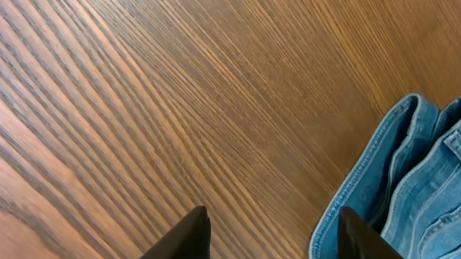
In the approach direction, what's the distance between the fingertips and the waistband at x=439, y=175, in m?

Roughly 0.145 m.

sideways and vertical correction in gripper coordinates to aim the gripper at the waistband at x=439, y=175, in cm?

You'd move 13.3 cm right and 9.7 cm down.

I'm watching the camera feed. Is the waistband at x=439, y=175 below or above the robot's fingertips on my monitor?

In the image, the waistband at x=439, y=175 is above the robot's fingertips.

